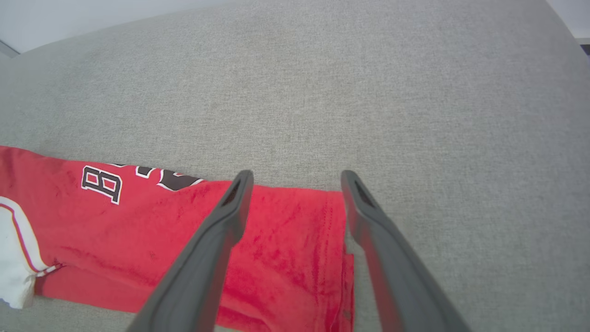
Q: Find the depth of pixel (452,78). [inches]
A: 8.9 inches
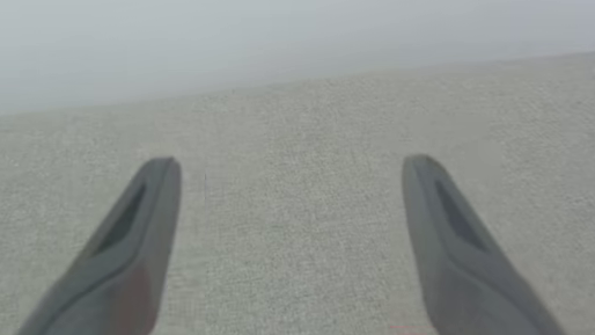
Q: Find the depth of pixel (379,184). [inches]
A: 14.3 inches
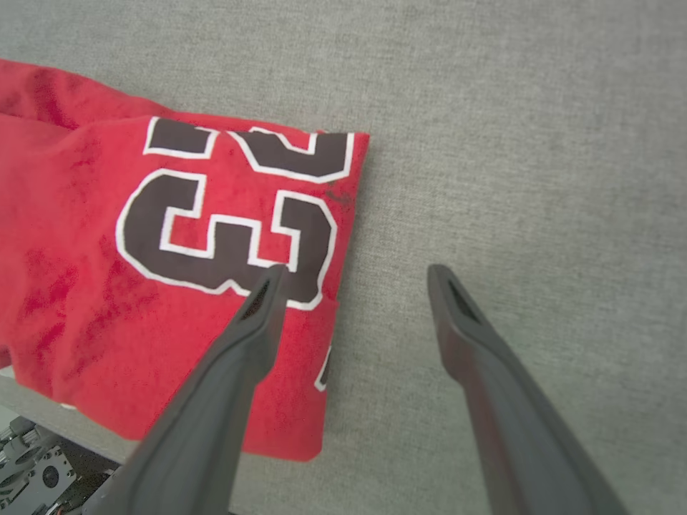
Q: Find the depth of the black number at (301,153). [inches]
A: 5.4 inches
